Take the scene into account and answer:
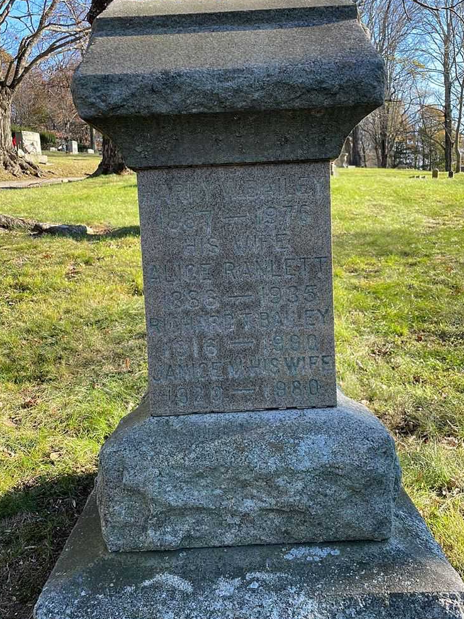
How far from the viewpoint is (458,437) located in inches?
137

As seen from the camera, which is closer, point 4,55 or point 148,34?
point 148,34

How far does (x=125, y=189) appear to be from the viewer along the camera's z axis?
560 inches

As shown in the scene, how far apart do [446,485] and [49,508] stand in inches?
81.9

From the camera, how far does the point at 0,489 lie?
3.06m

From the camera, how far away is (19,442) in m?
3.47

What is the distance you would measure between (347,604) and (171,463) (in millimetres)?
759

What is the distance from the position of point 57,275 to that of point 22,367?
2.29 m

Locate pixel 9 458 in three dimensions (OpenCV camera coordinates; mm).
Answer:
(-1277, 857, 3300)

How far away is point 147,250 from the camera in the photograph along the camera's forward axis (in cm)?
212

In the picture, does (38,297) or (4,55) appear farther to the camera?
(4,55)

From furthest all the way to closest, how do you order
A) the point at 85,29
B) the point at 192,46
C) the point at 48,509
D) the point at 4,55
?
the point at 4,55 > the point at 85,29 > the point at 48,509 > the point at 192,46

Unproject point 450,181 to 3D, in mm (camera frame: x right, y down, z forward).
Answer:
(8242, -4822, 21889)

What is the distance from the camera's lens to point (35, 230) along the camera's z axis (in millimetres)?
8714

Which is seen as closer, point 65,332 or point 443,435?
point 443,435

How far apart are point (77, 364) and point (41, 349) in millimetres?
426

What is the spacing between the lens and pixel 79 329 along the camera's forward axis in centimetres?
518

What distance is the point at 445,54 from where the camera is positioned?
3368cm

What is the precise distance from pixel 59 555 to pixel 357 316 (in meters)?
3.97

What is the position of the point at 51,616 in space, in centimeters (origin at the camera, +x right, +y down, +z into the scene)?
(-60, 102, 191)

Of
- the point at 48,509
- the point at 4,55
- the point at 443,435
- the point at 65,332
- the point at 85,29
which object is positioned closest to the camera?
the point at 48,509

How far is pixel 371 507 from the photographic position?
2145 mm

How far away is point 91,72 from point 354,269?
6209 millimetres
